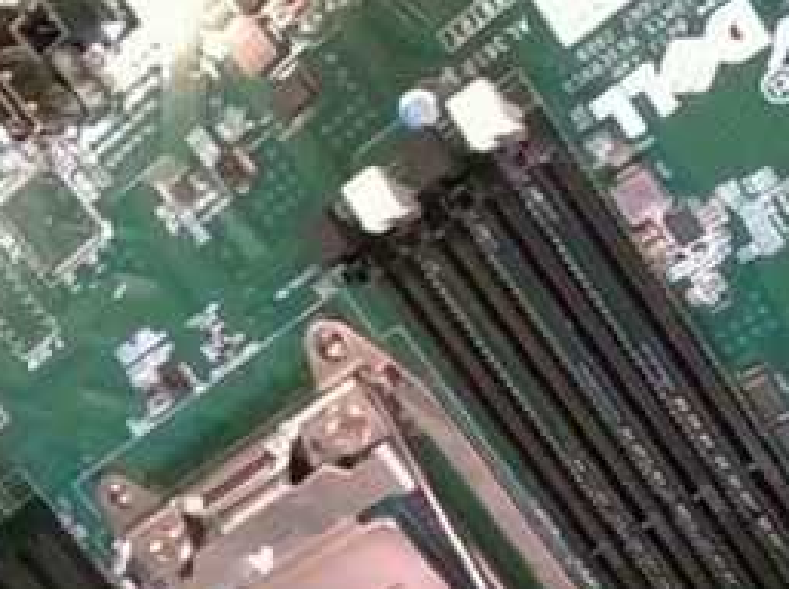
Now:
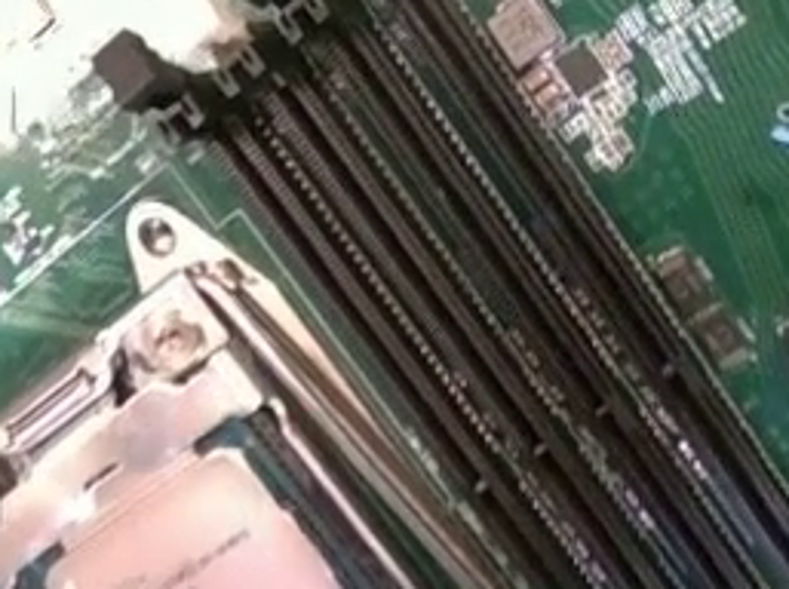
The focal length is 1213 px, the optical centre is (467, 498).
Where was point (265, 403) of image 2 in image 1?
[418, 486]
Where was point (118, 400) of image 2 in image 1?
[295, 477]
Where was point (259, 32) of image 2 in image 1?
[425, 201]
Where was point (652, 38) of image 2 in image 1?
[744, 204]
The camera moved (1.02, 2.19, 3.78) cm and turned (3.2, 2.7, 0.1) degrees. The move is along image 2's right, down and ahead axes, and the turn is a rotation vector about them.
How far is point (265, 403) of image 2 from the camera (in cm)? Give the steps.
In image 1: (418, 486)
Lens distortion: small
With the camera's turn undone = (418, 486) rotated by (-3.2, -2.7, -0.1) degrees = (361, 554)
Parallax in y = 554 − 403 = 151 px
Pixels from centre = 554 − 498 = 56 px
Depth = (focal length × move down − pixels from centre × move ahead) ÷ parallax = (1213 × 2.19 − 56 × 3.78) ÷ 151 = (2656.47 − 211.68) ÷ 151 = 2444.79 ÷ 151 = 16.2 cm
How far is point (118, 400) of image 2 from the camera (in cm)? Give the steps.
In image 1: (295, 477)
Lens distortion: small
With the camera's turn undone = (295, 477) rotated by (-3.2, -2.7, -0.1) degrees = (236, 545)
Parallax in y = 545 − 400 = 145 px
Pixels from centre = 545 − 498 = 47 px
Depth = (focal length × move down − pixels from centre × move ahead) ÷ parallax = (1213 × 2.19 − 47 × 3.78) ÷ 145 = (2656.47 − 177.66) ÷ 145 = 2478.81 ÷ 145 = 17.1 cm
